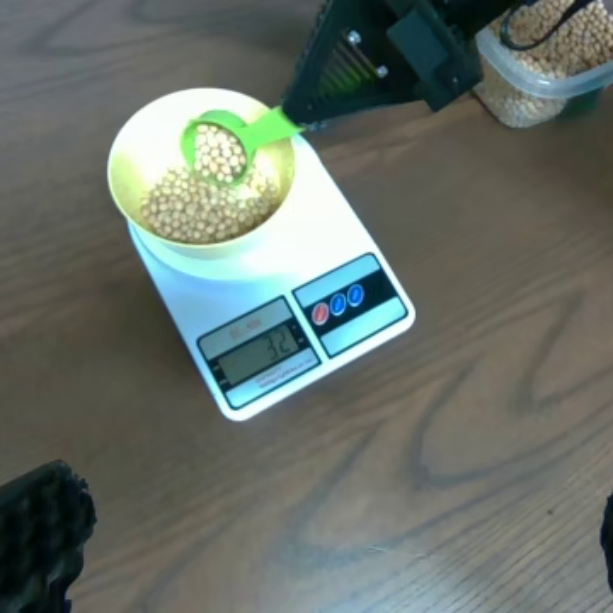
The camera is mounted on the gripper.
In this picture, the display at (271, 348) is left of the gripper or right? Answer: Left!
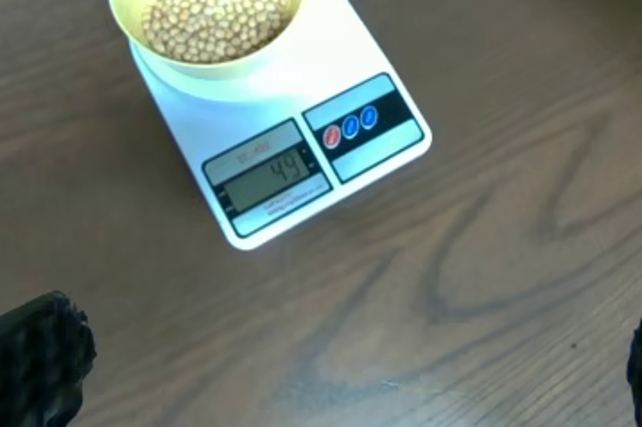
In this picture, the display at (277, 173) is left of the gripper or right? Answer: Left!
